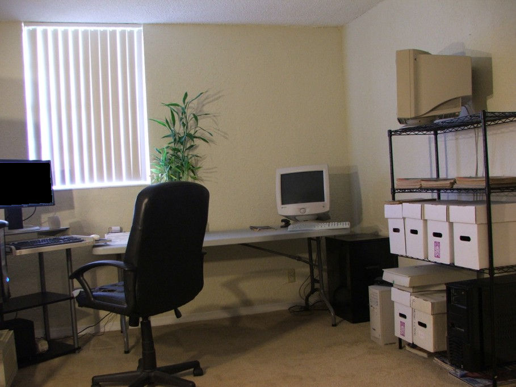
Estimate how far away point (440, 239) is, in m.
2.750
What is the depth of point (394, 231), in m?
3.125
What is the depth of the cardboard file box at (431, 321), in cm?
280.5
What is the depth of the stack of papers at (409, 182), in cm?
311.9
